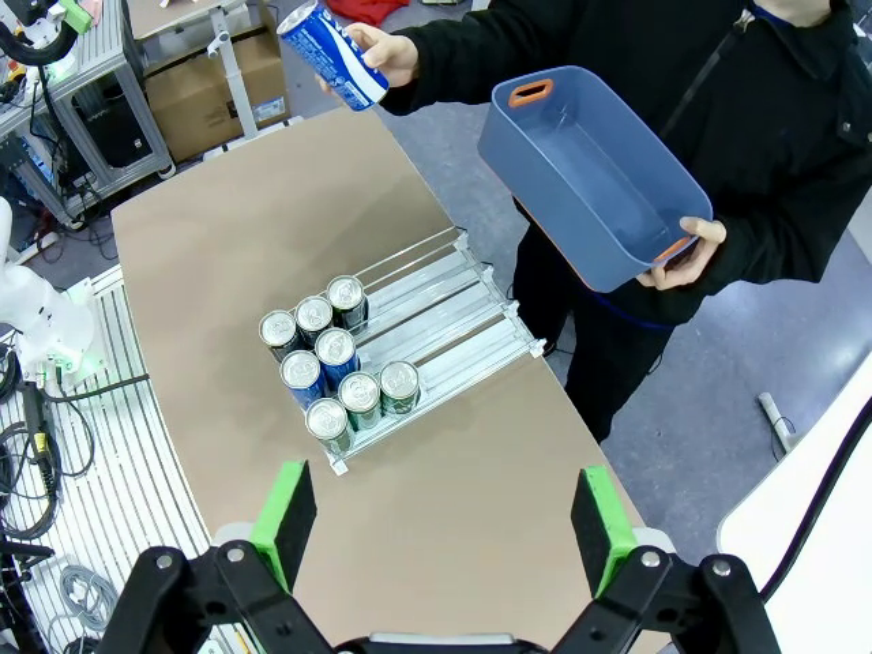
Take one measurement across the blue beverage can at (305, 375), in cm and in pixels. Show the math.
Actual span ≈ 4.7 cm
Endpoints: (289, 387), (319, 366)
Span in the image = √((319 - 289)² + (387 - 366)²) = 37 px
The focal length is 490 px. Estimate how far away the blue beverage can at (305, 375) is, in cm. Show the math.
Depth = focal length · actual span / span in the image = 490 · 4.7 / 37 = 62.2 cm
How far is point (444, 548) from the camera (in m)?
0.669
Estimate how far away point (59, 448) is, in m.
0.779
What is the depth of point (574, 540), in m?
0.683
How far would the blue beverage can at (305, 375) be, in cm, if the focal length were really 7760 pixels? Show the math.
Depth = focal length · actual span / span in the image = 7760 · 4.7 / 37 = 985.7 cm
